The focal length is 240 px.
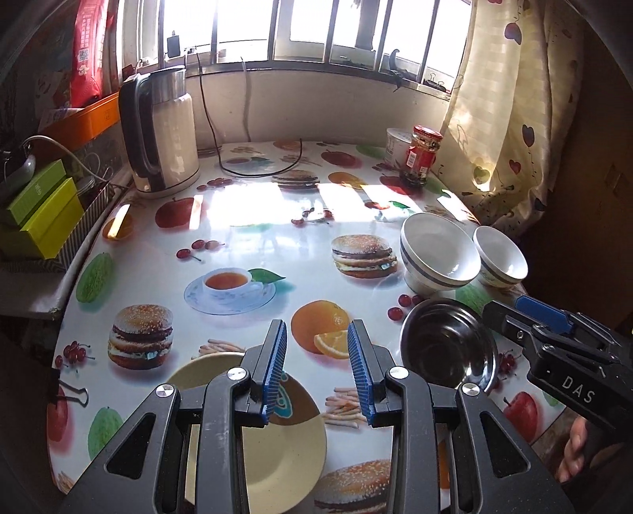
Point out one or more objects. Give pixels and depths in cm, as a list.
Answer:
- kettle [162, 131]: 30.0 cm
- counter [245, 222]: 35.3 cm
- plate [277, 447]: 16.0 cm

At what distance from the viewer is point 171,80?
259 mm

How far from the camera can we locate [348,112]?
22.13 inches

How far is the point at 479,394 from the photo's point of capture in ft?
0.190

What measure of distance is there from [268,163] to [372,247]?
0.995ft

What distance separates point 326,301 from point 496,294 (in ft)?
0.933

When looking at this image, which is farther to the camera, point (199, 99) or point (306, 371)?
point (199, 99)

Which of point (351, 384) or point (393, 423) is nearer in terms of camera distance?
point (393, 423)

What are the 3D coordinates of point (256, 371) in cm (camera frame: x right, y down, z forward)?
(-2.1, 3.9, 8.1)

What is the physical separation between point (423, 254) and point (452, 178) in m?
0.447

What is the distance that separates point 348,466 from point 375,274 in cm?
23.2

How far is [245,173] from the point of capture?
1.489 feet

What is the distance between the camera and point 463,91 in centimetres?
43.7

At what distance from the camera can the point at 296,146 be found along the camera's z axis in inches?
22.38

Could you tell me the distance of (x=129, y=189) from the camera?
39.7cm

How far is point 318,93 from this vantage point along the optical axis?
51.3cm

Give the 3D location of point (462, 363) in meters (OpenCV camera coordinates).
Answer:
(0.174, 0.116, 0.231)

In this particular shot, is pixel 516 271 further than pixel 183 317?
Yes
